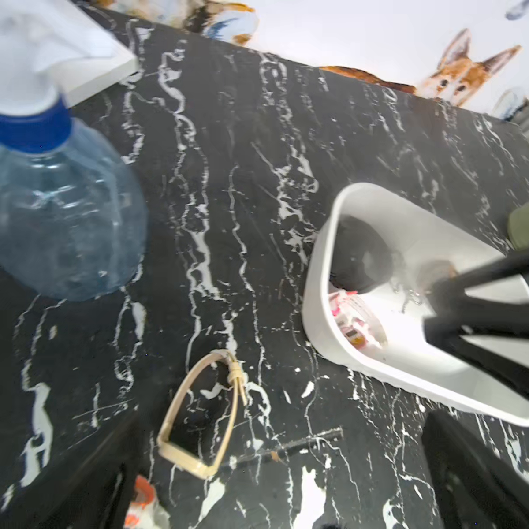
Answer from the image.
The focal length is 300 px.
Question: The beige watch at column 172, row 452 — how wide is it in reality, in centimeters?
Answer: 4.8

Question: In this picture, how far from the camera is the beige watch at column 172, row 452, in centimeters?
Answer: 17.7

